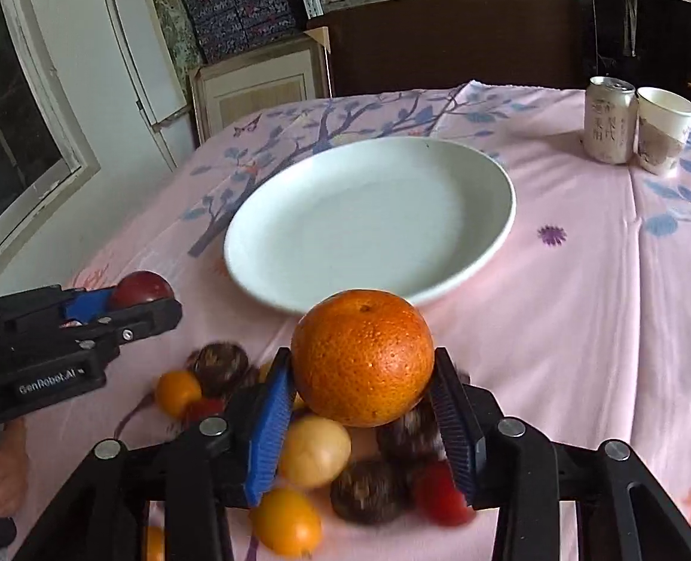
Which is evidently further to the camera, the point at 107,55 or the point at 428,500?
the point at 107,55

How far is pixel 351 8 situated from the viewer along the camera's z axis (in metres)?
0.97

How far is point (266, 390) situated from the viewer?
0.09 m

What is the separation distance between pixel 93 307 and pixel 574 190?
16.05 inches

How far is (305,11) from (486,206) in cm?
117.7

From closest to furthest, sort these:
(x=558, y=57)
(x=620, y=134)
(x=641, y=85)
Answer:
(x=620, y=134) < (x=641, y=85) < (x=558, y=57)

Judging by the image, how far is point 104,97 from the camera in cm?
104.1

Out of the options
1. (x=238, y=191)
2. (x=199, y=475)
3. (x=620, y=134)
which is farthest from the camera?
(x=238, y=191)

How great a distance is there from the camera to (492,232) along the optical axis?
0.832 feet

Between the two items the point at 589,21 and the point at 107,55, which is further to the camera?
the point at 107,55

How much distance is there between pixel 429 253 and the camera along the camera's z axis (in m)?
0.29

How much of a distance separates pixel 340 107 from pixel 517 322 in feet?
1.61

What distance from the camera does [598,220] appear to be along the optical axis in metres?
0.27

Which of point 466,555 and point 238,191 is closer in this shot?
point 466,555

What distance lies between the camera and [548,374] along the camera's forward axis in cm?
19.6

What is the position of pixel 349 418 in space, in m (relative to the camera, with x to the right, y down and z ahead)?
(0.001, 0.040, 0.103)

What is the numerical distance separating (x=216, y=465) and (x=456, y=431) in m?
0.06

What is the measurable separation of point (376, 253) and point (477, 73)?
96.4cm

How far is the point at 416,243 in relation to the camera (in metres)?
0.30

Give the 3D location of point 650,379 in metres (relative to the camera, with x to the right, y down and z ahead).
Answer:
(0.186, 0.064, 0.163)

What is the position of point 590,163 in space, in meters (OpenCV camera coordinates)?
(0.270, -0.127, 0.327)

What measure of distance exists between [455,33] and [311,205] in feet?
3.01

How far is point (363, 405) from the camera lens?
0.10 meters
